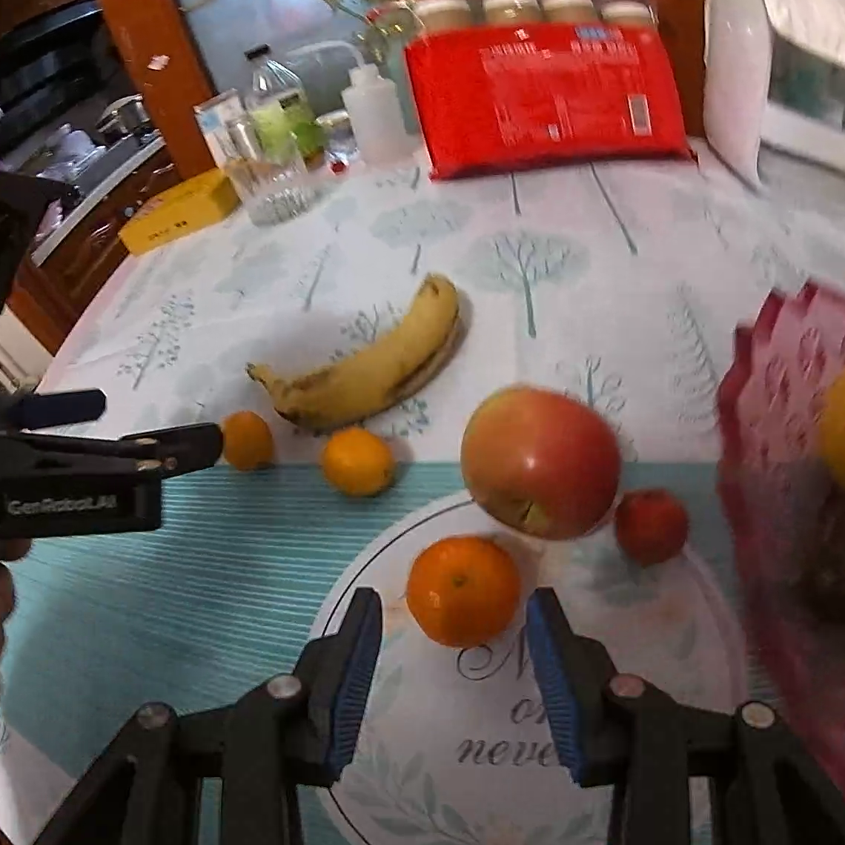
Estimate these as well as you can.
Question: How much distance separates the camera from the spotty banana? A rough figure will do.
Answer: I'd estimate 23 cm.

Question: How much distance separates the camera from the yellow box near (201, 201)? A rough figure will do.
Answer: I'd estimate 42 cm.

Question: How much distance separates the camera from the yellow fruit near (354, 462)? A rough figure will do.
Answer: I'd estimate 21 cm.

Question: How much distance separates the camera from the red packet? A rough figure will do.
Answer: I'd estimate 31 cm.

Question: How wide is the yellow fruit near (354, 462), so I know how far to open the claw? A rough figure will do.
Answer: 4 cm, roughly.

